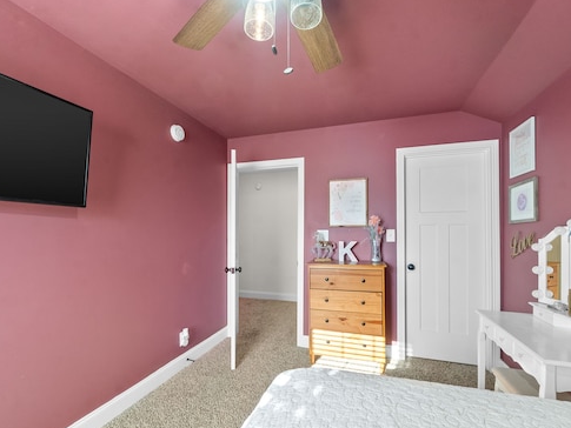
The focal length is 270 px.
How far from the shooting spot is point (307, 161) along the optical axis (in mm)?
2944

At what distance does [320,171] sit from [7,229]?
7.82 feet

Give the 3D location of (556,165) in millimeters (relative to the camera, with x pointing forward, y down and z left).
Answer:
(1703, -306, -1736)

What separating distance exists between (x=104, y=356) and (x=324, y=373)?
4.94 feet

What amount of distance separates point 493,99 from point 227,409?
3046 millimetres

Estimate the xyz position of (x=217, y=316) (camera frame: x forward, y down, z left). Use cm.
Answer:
(292, 114, 74)

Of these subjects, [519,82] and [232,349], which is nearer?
[519,82]

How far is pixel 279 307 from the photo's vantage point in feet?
14.1

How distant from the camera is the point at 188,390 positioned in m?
2.04

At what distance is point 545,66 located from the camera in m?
1.63

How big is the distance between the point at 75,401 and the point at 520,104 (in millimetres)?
3652

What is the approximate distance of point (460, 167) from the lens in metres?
2.50

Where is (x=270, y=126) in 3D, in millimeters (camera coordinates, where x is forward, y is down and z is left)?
(2869, -904, 152)

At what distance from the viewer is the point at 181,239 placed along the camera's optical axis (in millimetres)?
2460

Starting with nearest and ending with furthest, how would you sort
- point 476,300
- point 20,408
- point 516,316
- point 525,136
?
1. point 20,408
2. point 516,316
3. point 525,136
4. point 476,300

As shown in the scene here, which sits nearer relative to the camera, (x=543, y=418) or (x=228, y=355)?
(x=543, y=418)

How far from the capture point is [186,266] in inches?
98.5

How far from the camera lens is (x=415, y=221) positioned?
8.47 feet

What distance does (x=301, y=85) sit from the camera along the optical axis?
81.6 inches

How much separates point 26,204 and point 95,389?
1203 mm

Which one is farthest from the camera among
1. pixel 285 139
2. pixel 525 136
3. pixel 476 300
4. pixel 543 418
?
pixel 285 139

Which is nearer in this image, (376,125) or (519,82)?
(519,82)

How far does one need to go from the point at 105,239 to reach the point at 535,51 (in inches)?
111
